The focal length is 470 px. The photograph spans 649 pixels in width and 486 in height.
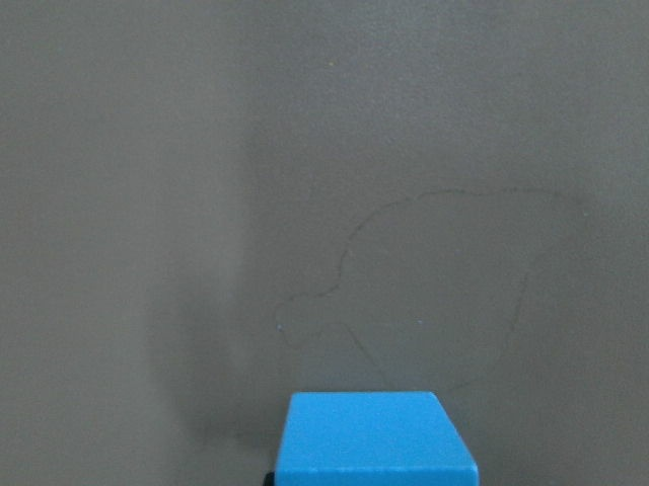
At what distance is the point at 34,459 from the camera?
173 mm

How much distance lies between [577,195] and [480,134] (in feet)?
0.129

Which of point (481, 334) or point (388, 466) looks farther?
point (481, 334)

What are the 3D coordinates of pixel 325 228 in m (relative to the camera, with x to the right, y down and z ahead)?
(0.000, -0.005, 0.164)

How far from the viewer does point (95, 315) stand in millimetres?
169

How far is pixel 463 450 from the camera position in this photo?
117 millimetres

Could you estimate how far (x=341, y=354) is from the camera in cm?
16.6

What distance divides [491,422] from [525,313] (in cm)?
4.1

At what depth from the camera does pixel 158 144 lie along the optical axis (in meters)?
0.165

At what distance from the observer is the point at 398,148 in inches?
6.34

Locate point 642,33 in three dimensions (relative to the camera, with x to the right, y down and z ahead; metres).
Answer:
(0.106, -0.069, 0.155)

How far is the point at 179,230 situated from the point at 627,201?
0.154 meters

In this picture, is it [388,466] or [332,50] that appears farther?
[332,50]

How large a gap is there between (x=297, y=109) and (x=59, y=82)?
0.281ft

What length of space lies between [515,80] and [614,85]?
0.033 meters

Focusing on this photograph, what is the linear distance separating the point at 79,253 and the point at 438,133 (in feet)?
0.440

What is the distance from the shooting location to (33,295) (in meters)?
0.170

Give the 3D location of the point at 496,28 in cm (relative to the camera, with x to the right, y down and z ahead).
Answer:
(5.8, -7.2, 15.7)

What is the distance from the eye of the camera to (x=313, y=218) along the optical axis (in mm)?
164

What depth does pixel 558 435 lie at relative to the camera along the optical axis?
0.163 meters

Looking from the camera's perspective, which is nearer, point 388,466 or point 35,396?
point 388,466
